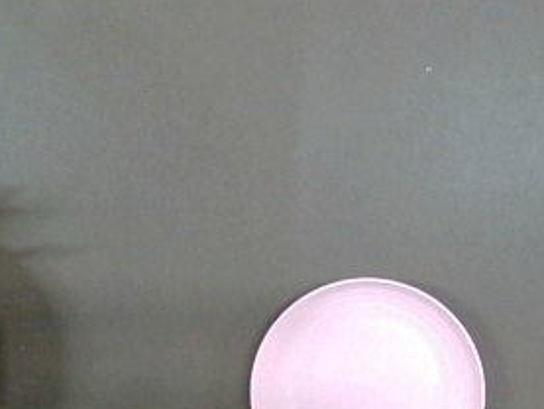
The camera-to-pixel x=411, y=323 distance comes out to 24.7 inches.
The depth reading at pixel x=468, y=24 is 24.9 inches.
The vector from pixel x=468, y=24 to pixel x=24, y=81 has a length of 14.9 inches.
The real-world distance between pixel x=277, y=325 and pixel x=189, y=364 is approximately 3.7 inches.
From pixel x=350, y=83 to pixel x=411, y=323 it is 8.2 inches.
